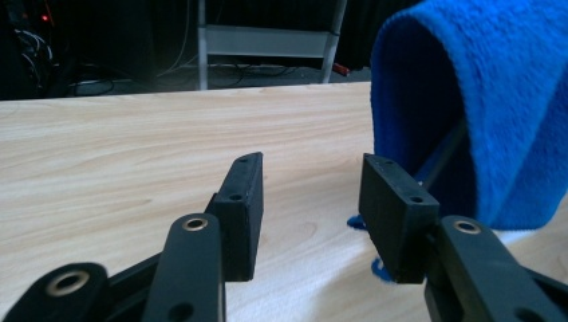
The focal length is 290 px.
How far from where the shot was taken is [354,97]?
1.410ft

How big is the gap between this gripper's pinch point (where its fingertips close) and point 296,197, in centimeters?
14.2

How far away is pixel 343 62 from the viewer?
226.3cm

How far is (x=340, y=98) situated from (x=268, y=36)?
1310 millimetres

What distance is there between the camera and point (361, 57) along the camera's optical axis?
2281 millimetres

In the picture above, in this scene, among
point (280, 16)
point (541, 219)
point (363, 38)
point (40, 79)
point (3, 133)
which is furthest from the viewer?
point (363, 38)

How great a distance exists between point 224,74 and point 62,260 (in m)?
1.850

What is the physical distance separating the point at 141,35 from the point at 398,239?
147.7cm

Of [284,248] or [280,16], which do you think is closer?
[284,248]

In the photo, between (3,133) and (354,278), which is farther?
(3,133)

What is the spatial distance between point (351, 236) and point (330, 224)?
19 mm

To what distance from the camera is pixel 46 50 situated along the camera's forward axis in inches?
50.97

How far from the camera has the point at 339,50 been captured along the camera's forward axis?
2.187 meters

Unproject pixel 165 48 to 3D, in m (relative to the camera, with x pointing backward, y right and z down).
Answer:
(-1.718, -0.706, -0.667)

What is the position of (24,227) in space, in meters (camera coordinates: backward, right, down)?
(-0.195, -0.175, 0.045)

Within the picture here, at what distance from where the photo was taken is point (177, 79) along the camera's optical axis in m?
1.756

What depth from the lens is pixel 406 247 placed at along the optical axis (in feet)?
0.247

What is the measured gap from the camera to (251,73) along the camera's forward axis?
1.980 m

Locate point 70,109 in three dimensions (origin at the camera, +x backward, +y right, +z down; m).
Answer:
(-0.305, -0.227, -0.055)

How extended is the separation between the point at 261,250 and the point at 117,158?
0.157m

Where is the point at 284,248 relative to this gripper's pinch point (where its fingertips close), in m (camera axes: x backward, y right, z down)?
(-0.098, -0.009, 0.056)

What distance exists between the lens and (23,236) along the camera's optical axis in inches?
7.48

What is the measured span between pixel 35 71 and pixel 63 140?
1287mm

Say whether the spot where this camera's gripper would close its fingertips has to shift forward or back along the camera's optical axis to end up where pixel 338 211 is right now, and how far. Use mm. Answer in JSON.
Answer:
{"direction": "forward", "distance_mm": 135}

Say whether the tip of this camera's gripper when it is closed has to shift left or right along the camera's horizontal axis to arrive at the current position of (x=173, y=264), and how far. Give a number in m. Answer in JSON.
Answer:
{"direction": "left", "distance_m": 0.031}

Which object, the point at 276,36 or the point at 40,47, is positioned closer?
the point at 40,47

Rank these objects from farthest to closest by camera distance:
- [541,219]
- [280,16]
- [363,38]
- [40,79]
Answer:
[363,38] → [280,16] → [40,79] → [541,219]
